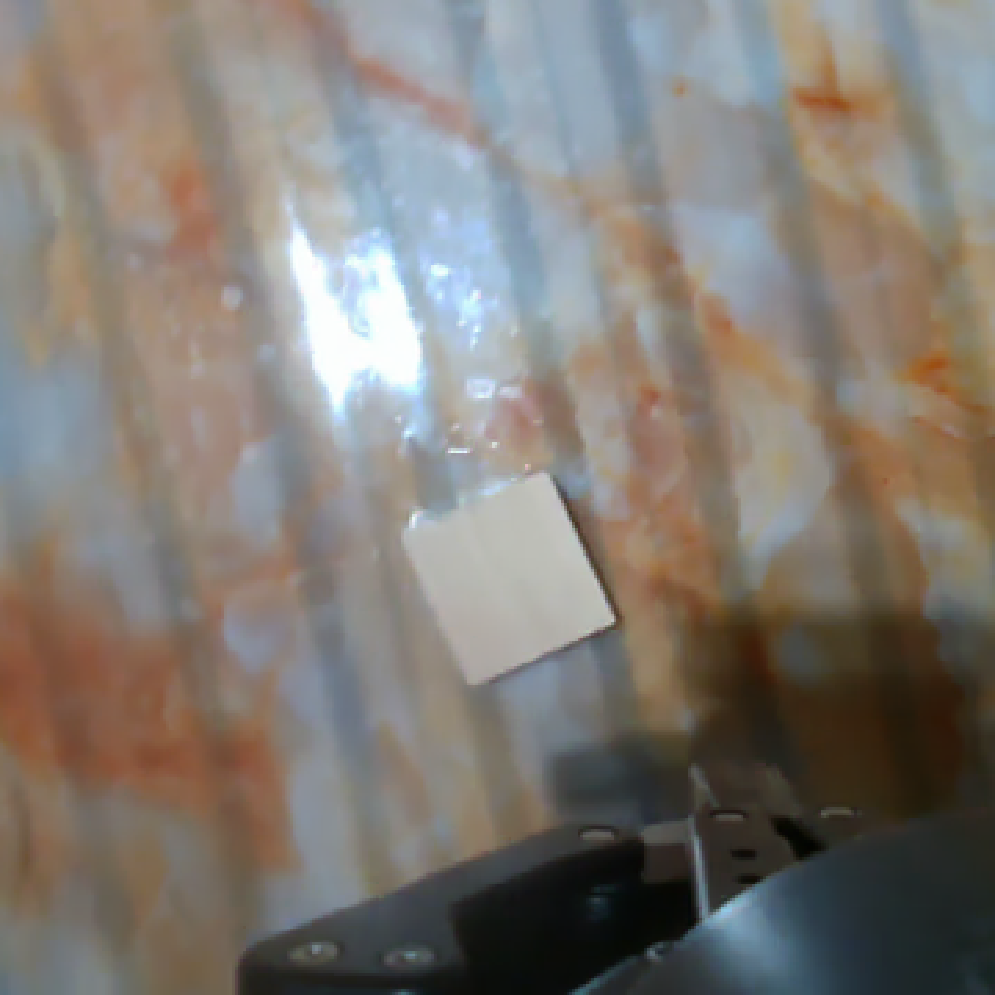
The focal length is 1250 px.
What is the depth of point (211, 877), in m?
0.420
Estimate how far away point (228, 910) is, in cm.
42.1
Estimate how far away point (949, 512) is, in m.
0.416
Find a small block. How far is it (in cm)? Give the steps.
Location: (501, 565)
Opposite edges: (473, 501), (540, 652)
Span in pixels = sqrt((540 - 473)^2 + (652 - 501)^2) = 165 px
Real span: about 4.9 cm
Distance from the camera = focal length * real span / span in pixels = 1250 * 4.9 / 165 = 37.1 cm
